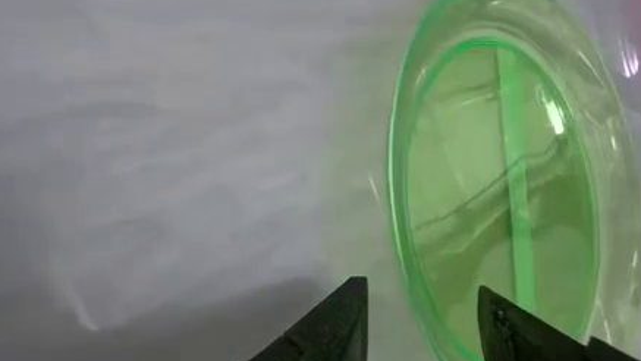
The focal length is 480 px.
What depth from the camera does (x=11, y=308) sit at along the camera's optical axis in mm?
70

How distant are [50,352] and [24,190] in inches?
0.95

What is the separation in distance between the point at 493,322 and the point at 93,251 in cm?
7.1

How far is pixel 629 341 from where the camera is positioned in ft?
0.646

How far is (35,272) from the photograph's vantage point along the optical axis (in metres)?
0.072

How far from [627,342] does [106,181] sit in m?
0.218

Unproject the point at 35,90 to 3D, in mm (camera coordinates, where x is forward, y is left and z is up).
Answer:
(78, 43, 14)

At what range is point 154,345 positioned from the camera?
81 millimetres

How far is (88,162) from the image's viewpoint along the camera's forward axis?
0.263 ft

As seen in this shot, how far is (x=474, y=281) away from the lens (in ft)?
0.454

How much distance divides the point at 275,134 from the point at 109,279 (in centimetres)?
4.3

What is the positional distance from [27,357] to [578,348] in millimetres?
79

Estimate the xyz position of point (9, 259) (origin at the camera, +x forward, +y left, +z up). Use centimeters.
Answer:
(7.1, 4.3, -1.1)

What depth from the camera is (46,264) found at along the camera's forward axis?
2.88 inches

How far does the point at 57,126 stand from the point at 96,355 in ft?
0.118

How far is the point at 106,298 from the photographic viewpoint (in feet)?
0.255

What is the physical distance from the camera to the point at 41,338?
71 mm

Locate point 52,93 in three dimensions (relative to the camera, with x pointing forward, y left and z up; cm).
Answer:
(7.9, 4.1, 1.3)
